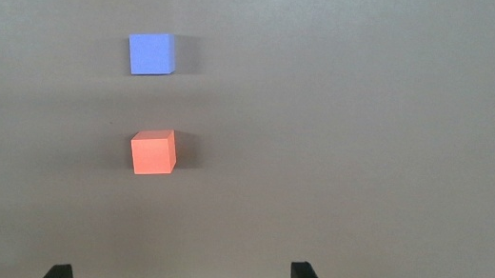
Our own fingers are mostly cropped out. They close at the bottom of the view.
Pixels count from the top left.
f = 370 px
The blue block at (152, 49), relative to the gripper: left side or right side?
Left, no doubt.
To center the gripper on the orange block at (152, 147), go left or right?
It's left for the orange block at (152, 147).
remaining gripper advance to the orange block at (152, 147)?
Roughly 44.1cm ahead of the tips.
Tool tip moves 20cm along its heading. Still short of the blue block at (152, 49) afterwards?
yes
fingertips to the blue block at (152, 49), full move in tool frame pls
Go 6.8cm to the left, 14.2cm up and 41.8cm forward.
